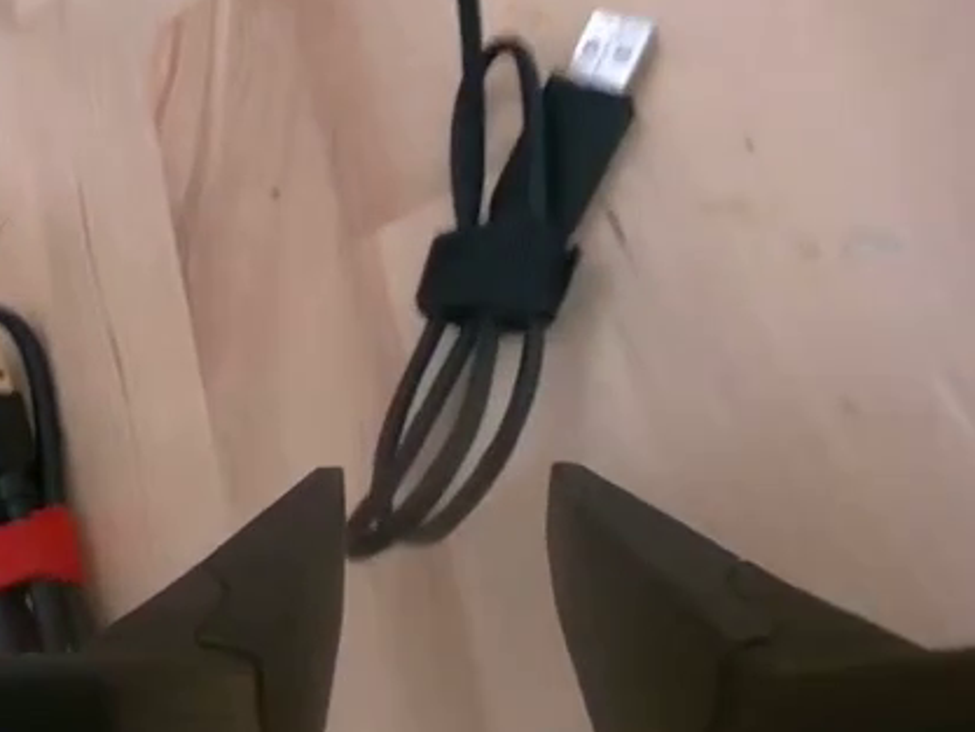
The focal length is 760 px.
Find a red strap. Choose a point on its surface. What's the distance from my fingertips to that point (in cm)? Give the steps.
Where the fingertips would meet: pixel (454, 495), depth ≈ 10.9 cm
Red strap: pixel (19, 553), depth ≈ 17.2 cm
Ahead = object depth - fingertip depth = 17.2 - 10.9 = 6.3 cm
Right of the fingertips ≈ -9.3 cm
Down from the fingertips ≈ 2.4 cm
Total distance = √(ahead² + right² + down²) = √(6.3² + (-9.3)² + 2.4²) = 11.5 cm
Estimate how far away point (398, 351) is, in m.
0.15
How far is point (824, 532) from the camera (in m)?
0.11
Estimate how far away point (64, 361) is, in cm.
19.8
